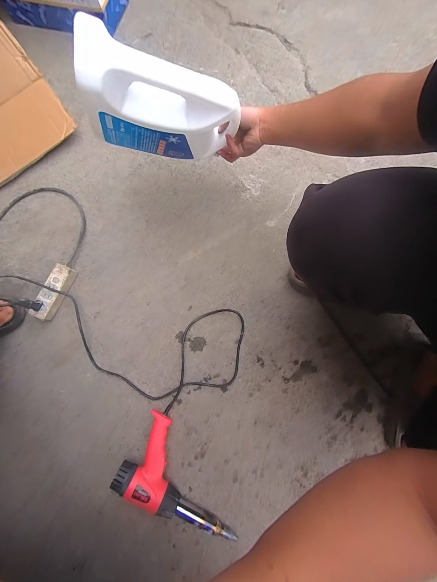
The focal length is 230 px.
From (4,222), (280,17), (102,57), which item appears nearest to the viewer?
(102,57)

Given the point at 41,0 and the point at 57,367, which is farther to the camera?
the point at 41,0

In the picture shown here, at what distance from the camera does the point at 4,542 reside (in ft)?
1.579

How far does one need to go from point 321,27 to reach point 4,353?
1547mm

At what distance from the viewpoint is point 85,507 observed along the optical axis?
0.513m

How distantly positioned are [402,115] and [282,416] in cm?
59.6

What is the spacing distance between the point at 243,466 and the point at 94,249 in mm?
690

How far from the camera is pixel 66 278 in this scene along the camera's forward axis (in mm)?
618

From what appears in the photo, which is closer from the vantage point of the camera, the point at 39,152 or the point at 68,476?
the point at 68,476

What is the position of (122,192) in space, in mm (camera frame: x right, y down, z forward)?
(-294, -301, 700)

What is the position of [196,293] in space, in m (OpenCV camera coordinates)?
(-0.062, 0.007, 0.636)

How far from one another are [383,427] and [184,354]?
502 millimetres

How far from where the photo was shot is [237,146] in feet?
1.706

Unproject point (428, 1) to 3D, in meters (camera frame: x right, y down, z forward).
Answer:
(0.847, -1.170, 0.924)

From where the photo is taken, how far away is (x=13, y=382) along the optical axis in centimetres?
59.2

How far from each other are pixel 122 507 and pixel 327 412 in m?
0.524

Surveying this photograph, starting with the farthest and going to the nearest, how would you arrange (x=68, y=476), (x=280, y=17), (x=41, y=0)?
(x=280, y=17)
(x=41, y=0)
(x=68, y=476)

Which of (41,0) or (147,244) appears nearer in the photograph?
(147,244)

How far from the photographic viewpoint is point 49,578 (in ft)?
1.513

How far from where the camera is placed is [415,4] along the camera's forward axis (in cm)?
91.7

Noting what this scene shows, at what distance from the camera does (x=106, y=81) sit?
0.341 meters

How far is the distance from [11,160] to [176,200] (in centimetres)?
51.2

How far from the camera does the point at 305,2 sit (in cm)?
90.9
